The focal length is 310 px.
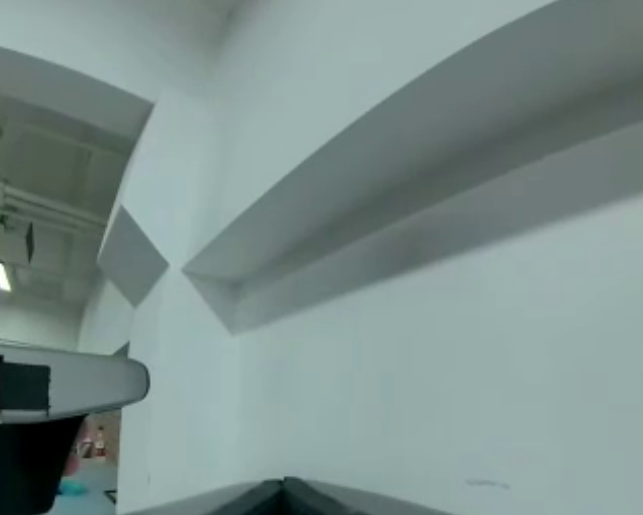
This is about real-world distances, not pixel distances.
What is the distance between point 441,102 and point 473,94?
4.1cm

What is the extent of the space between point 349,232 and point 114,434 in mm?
1857

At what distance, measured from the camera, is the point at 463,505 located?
0.879 feet

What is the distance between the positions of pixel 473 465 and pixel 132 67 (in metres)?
1.429

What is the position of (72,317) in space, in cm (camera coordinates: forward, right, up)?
(447.2, -455.2, -87.8)

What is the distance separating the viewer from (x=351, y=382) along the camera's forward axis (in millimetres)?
448

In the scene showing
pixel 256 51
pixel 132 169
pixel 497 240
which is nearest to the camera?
pixel 497 240

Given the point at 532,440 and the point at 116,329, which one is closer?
the point at 532,440

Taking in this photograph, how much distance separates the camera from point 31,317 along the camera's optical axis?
3.945 m

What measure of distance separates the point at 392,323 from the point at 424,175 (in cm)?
23.7

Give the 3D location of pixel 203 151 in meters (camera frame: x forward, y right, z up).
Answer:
(0.890, -0.342, 0.331)

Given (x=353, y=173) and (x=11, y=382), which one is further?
(x=353, y=173)

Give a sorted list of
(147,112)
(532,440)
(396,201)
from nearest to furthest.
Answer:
(532,440) → (396,201) → (147,112)

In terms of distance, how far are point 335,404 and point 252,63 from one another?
89.5cm

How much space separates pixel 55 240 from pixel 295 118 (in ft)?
13.443

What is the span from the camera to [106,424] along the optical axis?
4.796 ft

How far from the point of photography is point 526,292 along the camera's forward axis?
33.0 cm

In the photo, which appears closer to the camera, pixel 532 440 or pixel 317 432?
pixel 532 440

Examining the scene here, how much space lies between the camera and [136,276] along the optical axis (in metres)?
0.810

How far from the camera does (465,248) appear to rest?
0.406 meters

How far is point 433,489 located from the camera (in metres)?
0.299

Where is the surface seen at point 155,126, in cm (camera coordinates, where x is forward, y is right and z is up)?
(84.3, -47.9, 41.4)

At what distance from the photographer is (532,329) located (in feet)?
1.018
